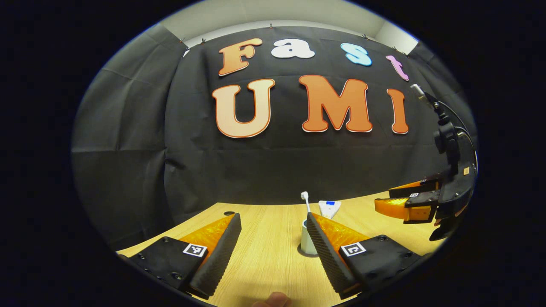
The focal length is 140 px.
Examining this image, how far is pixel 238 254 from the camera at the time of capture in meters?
0.315

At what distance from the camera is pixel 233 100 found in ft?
1.986

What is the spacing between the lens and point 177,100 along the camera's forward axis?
0.531 m

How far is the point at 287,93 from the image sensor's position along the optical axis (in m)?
0.584

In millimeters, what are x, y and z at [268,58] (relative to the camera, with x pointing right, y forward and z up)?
(-30, 567, 619)

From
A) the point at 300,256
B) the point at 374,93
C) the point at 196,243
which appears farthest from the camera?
the point at 374,93

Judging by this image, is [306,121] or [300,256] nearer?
[300,256]

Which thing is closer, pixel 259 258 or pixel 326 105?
pixel 259 258

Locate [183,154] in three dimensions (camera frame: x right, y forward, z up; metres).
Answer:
(-0.454, 0.580, 0.014)

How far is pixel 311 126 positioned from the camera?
59.4cm

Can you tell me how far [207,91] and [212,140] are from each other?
32.6cm

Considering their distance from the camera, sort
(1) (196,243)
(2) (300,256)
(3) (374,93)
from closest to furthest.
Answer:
(1) (196,243) < (2) (300,256) < (3) (374,93)

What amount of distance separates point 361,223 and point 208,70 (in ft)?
3.966

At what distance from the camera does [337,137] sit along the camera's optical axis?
0.601 meters

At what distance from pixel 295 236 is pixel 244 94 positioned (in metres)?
0.744

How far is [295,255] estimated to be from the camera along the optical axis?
0.309m

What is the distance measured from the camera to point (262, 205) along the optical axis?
2.229ft

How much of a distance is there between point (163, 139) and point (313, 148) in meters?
0.738

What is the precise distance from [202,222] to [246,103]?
0.667 m

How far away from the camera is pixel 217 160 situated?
2.128 feet

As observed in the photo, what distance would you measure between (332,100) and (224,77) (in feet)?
1.927

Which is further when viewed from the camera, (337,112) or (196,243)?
(337,112)

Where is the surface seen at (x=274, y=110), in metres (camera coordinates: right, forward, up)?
(0.003, 0.600, 0.249)
